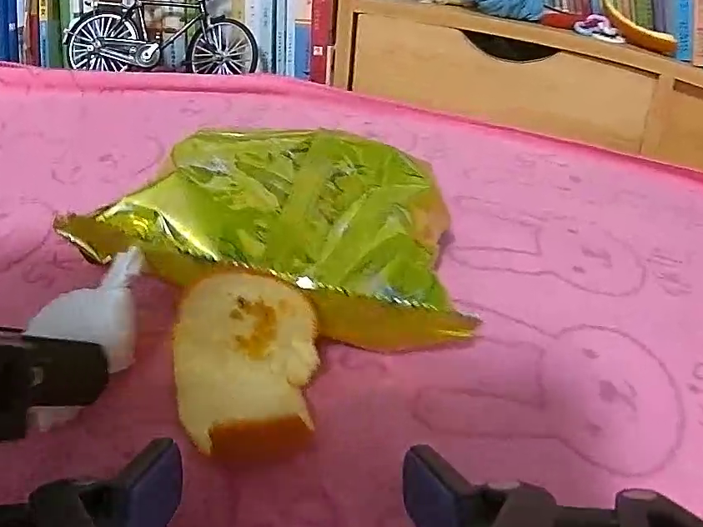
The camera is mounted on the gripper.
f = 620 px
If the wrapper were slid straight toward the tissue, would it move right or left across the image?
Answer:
left
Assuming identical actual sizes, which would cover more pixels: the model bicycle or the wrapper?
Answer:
the wrapper
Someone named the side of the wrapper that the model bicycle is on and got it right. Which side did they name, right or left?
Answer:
left
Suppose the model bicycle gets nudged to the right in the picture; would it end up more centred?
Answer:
yes
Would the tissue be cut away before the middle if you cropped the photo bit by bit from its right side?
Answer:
no
